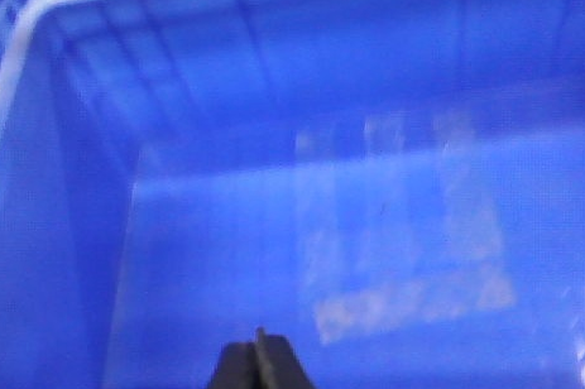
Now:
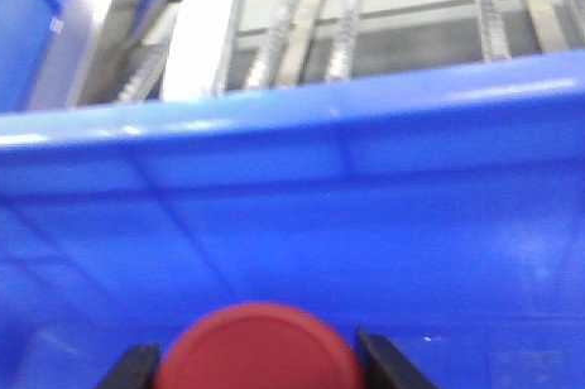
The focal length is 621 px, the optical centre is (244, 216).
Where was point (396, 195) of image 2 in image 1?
[371, 0]
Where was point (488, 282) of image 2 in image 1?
[422, 67]
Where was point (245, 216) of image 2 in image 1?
[290, 25]
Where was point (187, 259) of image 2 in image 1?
[251, 66]
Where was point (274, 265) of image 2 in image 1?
[302, 67]
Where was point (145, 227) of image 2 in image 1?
[232, 40]
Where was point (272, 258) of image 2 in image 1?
[301, 59]
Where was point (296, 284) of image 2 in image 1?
[313, 83]
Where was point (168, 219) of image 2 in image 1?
[246, 31]
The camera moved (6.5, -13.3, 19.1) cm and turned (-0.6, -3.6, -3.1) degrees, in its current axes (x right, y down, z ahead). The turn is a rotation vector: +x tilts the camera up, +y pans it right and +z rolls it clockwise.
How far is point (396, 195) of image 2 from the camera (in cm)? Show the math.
In image 1: (371, 0)
Lens distortion: small
Without the rotation = (371, 0) rotated by (0.6, 3.6, 3.1) degrees = (425, -2)
Parallax in y = -2 - 195 = -197 px
Pixels from centre = -2 - 216 = -218 px
Depth = (focal length * move down - pixels from centre * move ahead) / parallax = (621 * (-13.3) - (-218) * 19.1) / (-197) = (-8259.3 - (-4163.8)) / (-197) = -4095.5 / (-197) = 20.8 cm
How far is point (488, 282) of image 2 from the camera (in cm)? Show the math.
In image 1: (422, 67)
Lens distortion: small
Without the rotation = (422, 67) rotated by (0.6, 3.6, 3.1) degrees = (474, 68)
Parallax in y = 68 - 282 = -214 px
Pixels from centre = 68 - 216 = -148 px
Depth = (focal length * move down - pixels from centre * move ahead) / parallax = (621 * (-13.3) - (-148) * 19.1) / (-214) = (-8259.3 - (-2826.8)) / (-214) = -5432.5 / (-214) = 25.4 cm
